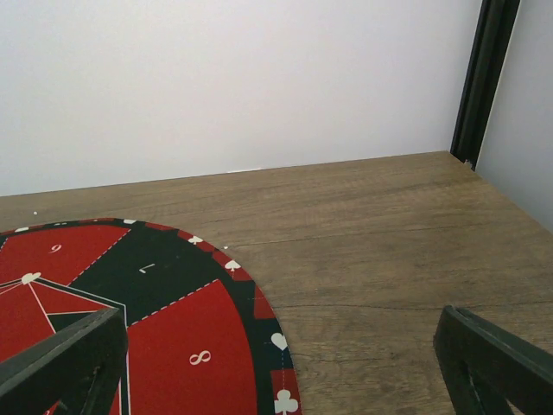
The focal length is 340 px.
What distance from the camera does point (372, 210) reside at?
360 mm

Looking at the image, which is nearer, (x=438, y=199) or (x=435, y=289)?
(x=435, y=289)

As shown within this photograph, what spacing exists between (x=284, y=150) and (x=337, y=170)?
8.4 cm

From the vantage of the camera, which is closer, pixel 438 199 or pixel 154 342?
pixel 154 342

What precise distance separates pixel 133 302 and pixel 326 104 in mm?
331

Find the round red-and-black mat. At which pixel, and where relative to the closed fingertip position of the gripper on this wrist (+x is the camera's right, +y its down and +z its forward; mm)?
[173, 346], offset (-73, 63, 140)

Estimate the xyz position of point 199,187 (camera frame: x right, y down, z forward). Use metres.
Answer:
(-0.100, -0.027, 0.444)

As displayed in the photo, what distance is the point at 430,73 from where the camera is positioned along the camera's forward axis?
433mm

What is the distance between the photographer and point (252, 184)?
17.14 inches

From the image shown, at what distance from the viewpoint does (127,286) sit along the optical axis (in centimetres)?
29.0

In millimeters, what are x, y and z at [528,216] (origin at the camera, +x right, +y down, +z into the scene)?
(248, 9, 326)

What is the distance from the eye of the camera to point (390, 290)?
0.867 feet

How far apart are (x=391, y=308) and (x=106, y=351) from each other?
8.36 inches

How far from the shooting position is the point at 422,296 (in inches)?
10.06

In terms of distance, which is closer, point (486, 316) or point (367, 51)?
point (486, 316)

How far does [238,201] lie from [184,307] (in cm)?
16.3

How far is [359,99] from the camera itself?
447mm

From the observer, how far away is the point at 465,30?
406 mm
